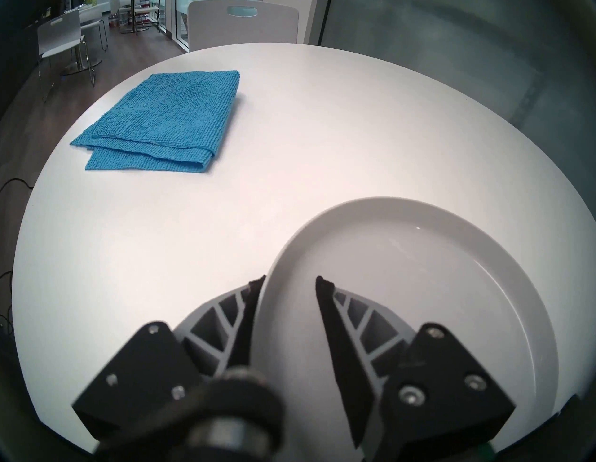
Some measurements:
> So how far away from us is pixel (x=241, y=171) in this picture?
7 in
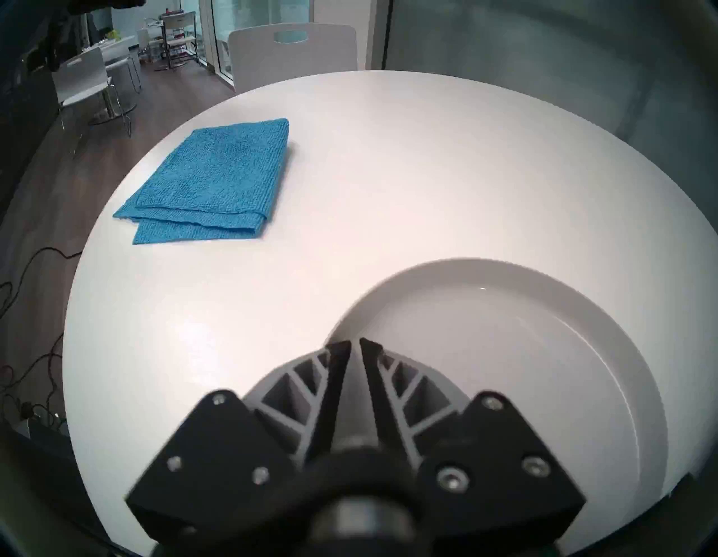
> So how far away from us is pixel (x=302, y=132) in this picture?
12 in
